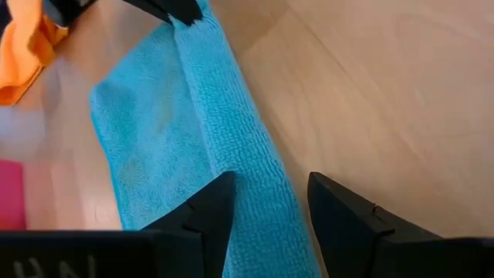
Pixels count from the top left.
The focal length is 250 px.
What's the vertical misalignment between the gripper heading and the cloth at (32, 35), seen in the wrist cam, in mm? 72 up
How far is the teal-blue microfiber towel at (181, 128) from the fingertips, broken down into sideways, up-down and forward-back, in mm? 55 to the left, 7 up and 61 forward
How far forward of the tool tip is the cloth at (32, 35), along the tool axis, in mm? 204
L/R offset to the cloth at (32, 35) from the tips, in mm? 254 to the left
